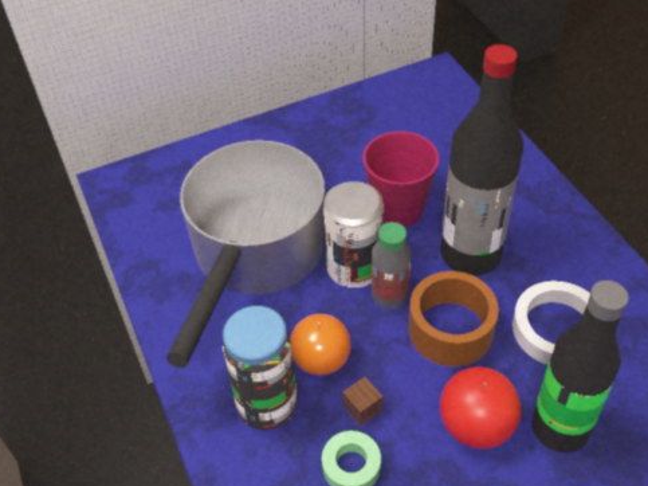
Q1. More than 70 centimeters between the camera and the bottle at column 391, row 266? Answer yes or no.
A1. yes

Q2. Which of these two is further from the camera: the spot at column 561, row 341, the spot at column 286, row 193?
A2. the spot at column 286, row 193

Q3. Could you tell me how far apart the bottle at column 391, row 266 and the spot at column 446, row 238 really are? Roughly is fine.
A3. 10 centimeters

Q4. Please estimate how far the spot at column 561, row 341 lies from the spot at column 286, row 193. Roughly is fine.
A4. 45 centimeters

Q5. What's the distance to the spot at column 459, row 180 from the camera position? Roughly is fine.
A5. 89 centimeters

